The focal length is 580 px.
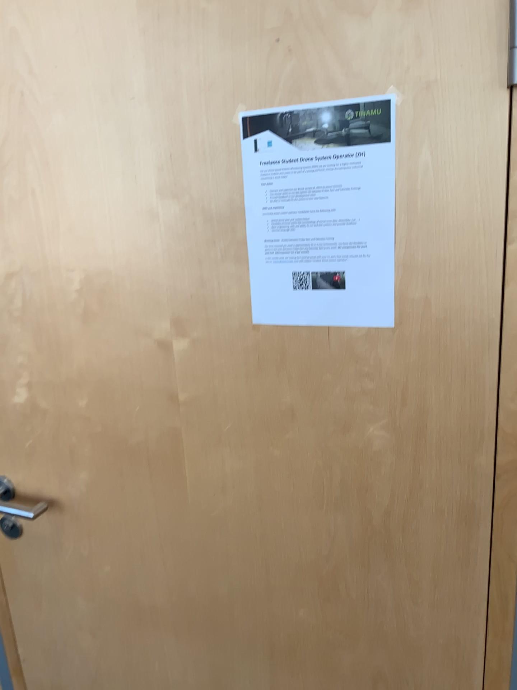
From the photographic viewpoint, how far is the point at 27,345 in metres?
1.04

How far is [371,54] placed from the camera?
0.71 meters

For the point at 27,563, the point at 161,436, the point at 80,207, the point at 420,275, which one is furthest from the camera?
the point at 27,563

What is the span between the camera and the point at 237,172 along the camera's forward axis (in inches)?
32.2

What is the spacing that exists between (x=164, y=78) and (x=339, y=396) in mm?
520

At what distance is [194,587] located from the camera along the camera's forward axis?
1.04 m

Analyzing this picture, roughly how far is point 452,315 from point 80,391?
640mm

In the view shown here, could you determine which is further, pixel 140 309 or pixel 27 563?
pixel 27 563

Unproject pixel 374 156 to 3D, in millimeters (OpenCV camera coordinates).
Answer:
(150, -232, 739)

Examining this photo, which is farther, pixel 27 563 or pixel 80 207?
pixel 27 563

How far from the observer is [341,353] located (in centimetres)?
83

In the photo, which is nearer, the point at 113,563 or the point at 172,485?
the point at 172,485

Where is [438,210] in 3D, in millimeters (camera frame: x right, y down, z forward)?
(231, -161, 731)

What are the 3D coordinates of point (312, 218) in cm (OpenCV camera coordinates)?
(8, -16, 79)

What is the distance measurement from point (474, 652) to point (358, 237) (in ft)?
2.12

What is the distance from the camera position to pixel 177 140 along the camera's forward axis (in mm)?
837

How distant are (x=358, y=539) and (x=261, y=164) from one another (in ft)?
1.91

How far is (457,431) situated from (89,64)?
0.75m

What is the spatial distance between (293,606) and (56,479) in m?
0.50

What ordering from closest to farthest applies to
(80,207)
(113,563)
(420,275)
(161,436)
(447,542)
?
(420,275) < (447,542) < (80,207) < (161,436) < (113,563)

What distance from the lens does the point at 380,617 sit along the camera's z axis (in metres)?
0.92

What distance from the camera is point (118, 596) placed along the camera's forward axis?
113cm

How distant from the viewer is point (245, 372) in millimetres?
893
